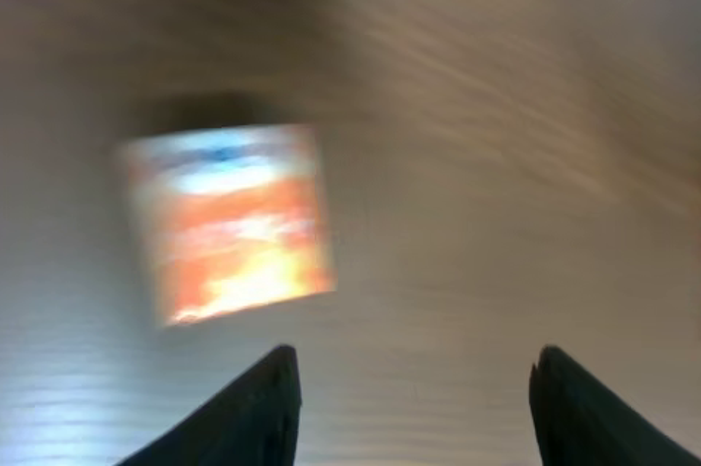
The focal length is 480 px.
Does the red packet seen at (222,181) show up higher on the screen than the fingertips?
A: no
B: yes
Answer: B
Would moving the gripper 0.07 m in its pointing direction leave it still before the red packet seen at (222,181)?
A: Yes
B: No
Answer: A
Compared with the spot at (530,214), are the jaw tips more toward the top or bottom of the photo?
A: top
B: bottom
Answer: B
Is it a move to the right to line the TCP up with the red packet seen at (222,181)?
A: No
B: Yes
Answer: A
